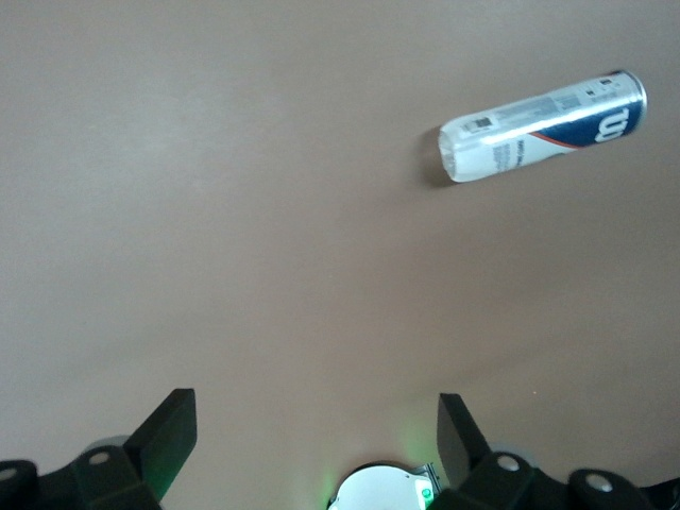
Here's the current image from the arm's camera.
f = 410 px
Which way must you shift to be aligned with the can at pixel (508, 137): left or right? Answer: Right
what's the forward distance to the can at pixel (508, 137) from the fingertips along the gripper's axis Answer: 12 in
